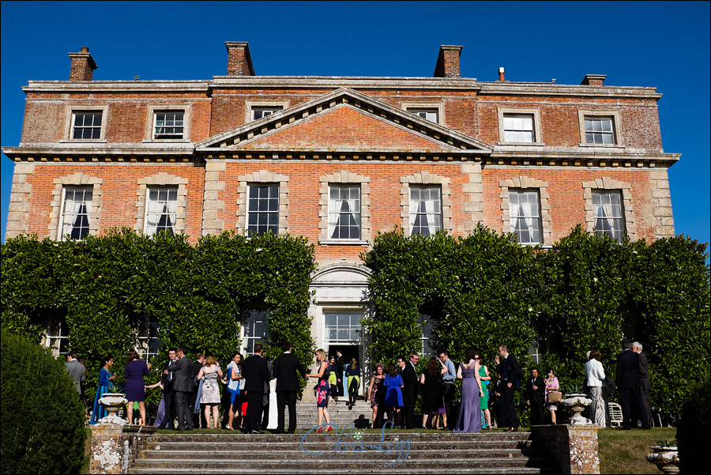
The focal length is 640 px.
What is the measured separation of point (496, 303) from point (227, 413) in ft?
26.6

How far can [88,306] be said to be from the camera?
18.1 metres

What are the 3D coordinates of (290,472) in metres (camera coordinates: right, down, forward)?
(-1.13, 4.06, 11.08)

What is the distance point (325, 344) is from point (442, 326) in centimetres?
351

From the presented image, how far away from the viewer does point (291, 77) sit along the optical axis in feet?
71.0

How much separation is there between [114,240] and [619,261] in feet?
48.8

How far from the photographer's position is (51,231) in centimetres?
1998

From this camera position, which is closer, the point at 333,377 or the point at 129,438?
the point at 129,438

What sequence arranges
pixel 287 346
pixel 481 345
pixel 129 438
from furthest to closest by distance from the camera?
pixel 481 345 > pixel 287 346 > pixel 129 438

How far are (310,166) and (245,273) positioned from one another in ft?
13.6

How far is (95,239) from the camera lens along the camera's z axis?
61.3 ft

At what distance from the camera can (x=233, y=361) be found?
51.0 ft

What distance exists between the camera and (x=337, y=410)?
1739 centimetres

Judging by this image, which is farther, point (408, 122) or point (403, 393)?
point (408, 122)

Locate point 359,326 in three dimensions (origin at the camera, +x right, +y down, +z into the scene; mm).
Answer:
(130, 2673, 19156)

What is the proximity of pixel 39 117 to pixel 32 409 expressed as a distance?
577 inches

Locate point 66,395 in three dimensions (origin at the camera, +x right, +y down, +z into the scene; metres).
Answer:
(-4.58, 2.51, 10.16)

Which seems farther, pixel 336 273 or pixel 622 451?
pixel 336 273

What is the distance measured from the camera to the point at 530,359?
58.7 ft

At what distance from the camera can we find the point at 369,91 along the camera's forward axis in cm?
2184

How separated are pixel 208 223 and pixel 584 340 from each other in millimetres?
11629

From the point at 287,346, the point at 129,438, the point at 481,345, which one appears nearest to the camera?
the point at 129,438

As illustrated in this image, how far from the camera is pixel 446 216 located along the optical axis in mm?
19891
